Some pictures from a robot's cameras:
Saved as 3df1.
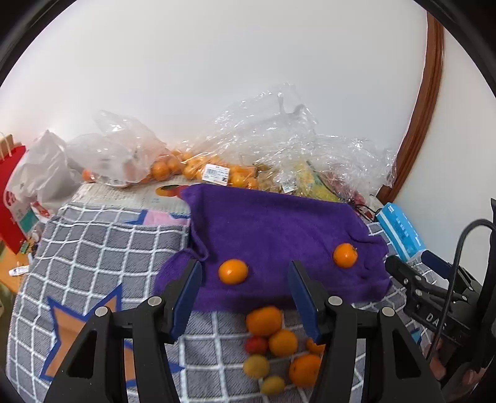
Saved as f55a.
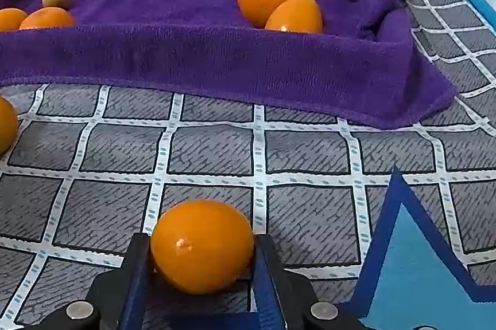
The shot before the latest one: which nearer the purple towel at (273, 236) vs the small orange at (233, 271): the small orange
